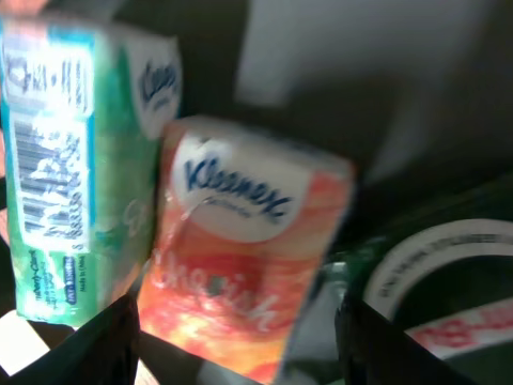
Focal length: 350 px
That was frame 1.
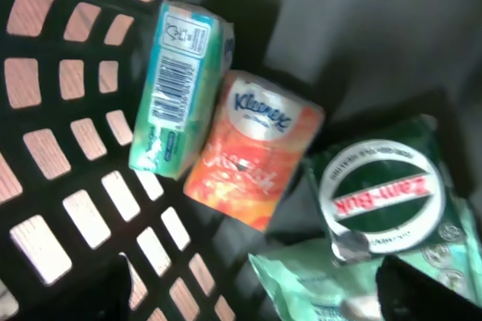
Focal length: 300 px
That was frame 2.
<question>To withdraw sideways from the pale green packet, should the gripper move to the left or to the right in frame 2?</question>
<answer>Left</answer>
